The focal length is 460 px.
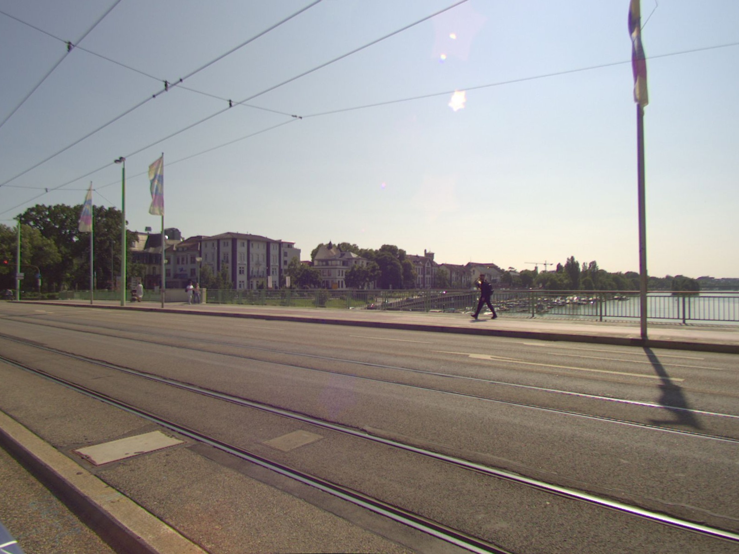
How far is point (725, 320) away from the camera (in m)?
15.7

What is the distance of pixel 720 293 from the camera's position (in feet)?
51.9

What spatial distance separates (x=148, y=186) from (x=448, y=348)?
24.6m

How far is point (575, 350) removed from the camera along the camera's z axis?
38.1ft

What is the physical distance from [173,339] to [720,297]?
17075 millimetres

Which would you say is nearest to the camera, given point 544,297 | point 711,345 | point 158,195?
point 711,345

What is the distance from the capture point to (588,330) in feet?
47.7

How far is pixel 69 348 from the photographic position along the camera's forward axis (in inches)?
400

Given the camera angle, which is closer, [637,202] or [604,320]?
[637,202]

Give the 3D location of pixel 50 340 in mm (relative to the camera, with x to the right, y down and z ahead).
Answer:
(-8385, 1636, 11510)

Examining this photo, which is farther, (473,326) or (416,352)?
(473,326)

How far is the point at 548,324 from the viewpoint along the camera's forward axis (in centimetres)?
1662

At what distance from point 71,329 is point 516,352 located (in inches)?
563

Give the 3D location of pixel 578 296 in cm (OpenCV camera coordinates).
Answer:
(799, 72, 1839)

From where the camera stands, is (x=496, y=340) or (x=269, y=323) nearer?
(x=496, y=340)

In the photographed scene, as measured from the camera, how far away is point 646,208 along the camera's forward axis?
1293 centimetres

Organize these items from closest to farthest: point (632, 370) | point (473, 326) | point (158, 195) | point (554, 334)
point (632, 370) < point (554, 334) < point (473, 326) < point (158, 195)

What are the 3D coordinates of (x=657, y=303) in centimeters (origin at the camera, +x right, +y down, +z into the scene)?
(995, 88, 1685)

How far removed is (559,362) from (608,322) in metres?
8.45

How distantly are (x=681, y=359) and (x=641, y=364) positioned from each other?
5.34 ft

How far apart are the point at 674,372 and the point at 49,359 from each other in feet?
37.8

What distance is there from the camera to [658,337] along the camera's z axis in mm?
12727

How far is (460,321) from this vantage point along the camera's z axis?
18.2 m
